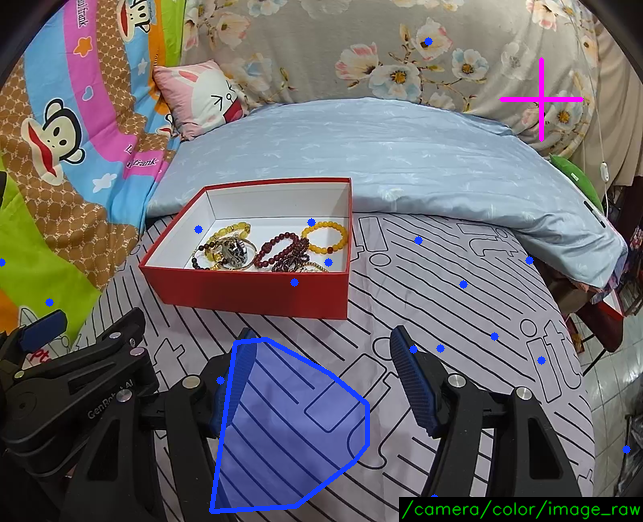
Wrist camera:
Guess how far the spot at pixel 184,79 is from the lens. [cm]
roughly 59.2 cm
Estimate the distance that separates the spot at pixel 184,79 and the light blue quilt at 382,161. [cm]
roughly 79.1 cm
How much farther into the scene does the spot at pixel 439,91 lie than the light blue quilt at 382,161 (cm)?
roughly 33.5 cm
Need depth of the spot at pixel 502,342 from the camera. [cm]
roughly 20.4 cm
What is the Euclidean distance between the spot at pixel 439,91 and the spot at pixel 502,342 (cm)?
roughly 107.1 cm
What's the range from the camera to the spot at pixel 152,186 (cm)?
roughly 43.0 cm
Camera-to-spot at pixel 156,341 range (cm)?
roughly 22.9 cm
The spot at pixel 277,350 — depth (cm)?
roughly 22.3 cm
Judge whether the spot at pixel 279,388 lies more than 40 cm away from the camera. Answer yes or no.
no
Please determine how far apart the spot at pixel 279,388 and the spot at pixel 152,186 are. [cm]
roughly 49.8 cm
